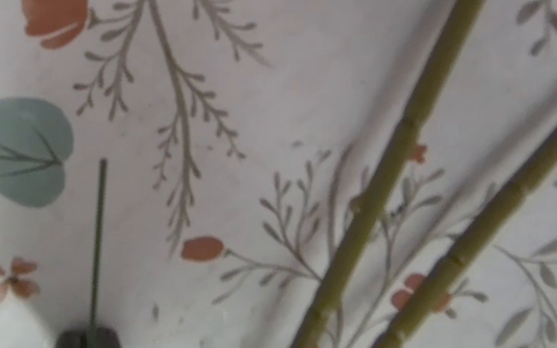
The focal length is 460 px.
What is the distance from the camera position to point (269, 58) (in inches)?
3.35

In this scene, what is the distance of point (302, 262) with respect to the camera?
10.5 cm

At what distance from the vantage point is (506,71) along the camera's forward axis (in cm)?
10.4

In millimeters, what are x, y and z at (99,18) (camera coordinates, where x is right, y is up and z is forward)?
(-28, 23, 70)

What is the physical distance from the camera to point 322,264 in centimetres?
10.7

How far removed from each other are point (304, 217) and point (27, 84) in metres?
0.06

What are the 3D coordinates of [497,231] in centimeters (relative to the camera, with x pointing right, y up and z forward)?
(4.1, -0.9, 12.0)

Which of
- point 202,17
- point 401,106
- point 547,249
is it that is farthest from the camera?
point 547,249

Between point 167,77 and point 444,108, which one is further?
point 444,108

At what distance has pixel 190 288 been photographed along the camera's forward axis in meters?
0.10

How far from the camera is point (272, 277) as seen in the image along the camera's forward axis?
104 mm

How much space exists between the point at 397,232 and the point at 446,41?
0.04 m

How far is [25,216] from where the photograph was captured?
7.8 centimetres

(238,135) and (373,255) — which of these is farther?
(373,255)

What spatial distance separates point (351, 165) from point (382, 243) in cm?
1.9

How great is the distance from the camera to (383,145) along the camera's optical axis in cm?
10.1

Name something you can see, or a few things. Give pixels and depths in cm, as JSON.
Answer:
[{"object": "thin dark green stem", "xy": [99, 233], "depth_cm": 8.5}]

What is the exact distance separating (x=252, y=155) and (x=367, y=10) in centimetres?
3.1
